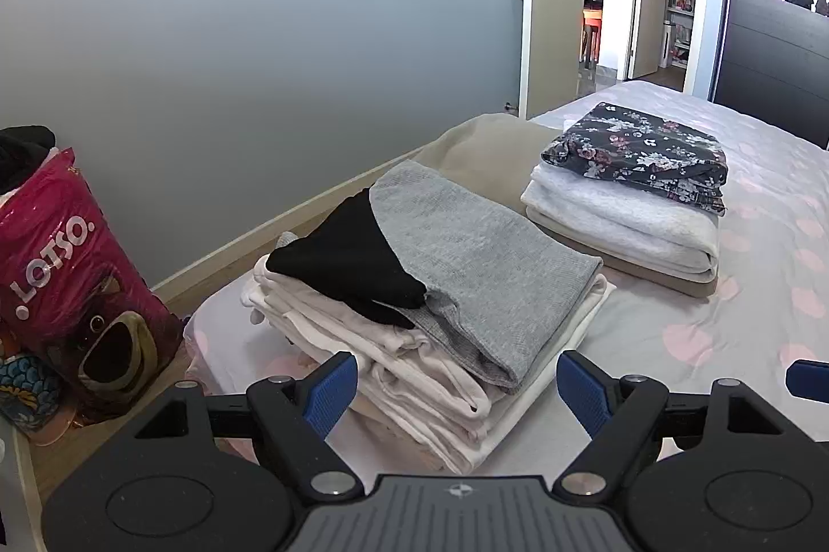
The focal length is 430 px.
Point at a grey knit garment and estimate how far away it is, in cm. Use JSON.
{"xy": [503, 284], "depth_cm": 35.5}
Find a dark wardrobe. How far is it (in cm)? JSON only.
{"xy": [779, 32], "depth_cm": 159.9}
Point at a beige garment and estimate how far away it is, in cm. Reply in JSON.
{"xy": [490, 155], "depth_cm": 70.7}
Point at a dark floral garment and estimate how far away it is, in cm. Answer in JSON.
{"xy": [658, 155], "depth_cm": 48.9}
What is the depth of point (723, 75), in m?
1.971
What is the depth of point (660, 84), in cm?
351.3
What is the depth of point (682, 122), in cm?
115.2
